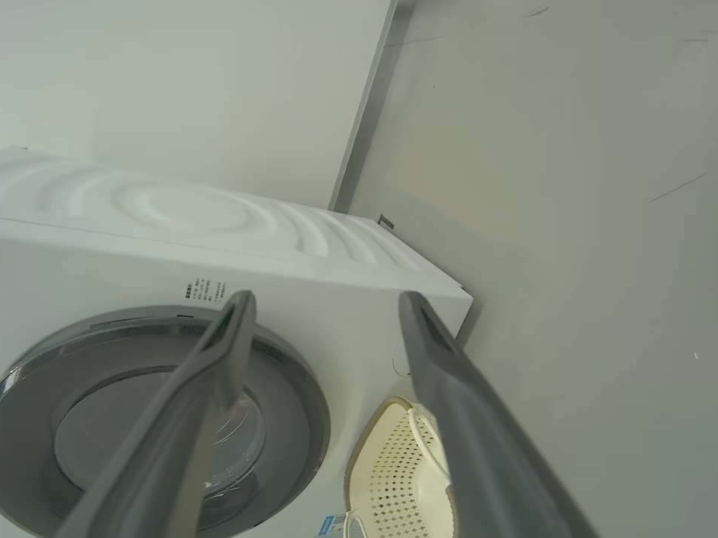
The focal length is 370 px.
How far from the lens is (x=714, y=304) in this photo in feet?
1.21

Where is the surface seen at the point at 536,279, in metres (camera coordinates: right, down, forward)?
(0.251, 0.016, 0.556)

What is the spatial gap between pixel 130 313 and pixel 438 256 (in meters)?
0.56

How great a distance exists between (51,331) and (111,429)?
180 mm

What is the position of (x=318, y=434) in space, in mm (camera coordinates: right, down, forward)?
(-64, 268, 570)

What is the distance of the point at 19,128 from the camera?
31.03 inches

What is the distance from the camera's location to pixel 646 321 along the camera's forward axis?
1.375 ft

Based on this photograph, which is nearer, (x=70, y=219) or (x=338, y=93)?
(x=70, y=219)

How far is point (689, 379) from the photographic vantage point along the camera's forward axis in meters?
0.37

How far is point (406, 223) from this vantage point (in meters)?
0.90

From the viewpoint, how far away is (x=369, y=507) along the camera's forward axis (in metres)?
0.66

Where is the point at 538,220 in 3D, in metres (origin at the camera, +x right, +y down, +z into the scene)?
(0.257, -0.068, 0.570)

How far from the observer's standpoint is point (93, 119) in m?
0.83

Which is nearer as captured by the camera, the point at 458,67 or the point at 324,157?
the point at 458,67

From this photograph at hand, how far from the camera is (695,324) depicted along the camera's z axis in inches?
14.94

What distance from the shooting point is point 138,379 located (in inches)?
18.46

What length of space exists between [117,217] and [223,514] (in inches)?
21.23

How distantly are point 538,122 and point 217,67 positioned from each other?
71.7cm

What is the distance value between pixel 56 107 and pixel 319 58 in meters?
0.65

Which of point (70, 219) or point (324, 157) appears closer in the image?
point (70, 219)

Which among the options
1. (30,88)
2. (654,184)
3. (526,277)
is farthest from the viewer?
(30,88)

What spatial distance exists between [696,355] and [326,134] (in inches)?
35.43

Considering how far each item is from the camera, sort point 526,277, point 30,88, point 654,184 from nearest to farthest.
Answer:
point 654,184, point 526,277, point 30,88
